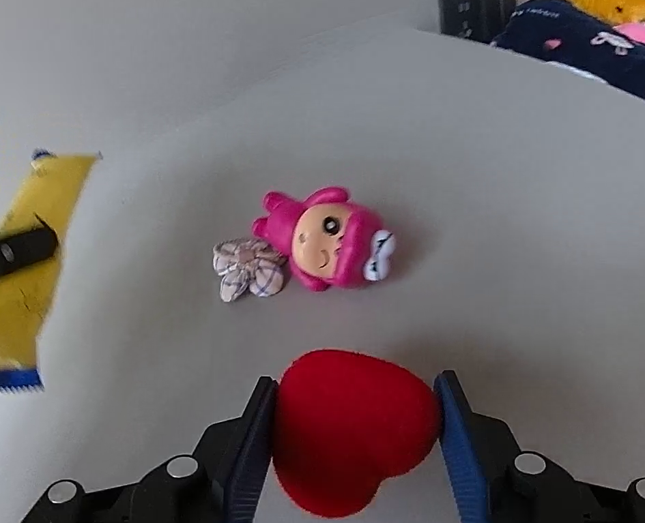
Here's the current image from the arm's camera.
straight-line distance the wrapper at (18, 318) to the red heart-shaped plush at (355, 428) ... 15.4 cm
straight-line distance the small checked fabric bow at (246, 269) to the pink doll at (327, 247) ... 4.7 cm
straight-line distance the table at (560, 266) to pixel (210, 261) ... 17.9 cm
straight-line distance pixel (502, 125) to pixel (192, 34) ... 27.5 cm
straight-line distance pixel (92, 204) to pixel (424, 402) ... 31.5 cm
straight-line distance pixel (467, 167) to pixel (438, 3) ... 35.4 cm
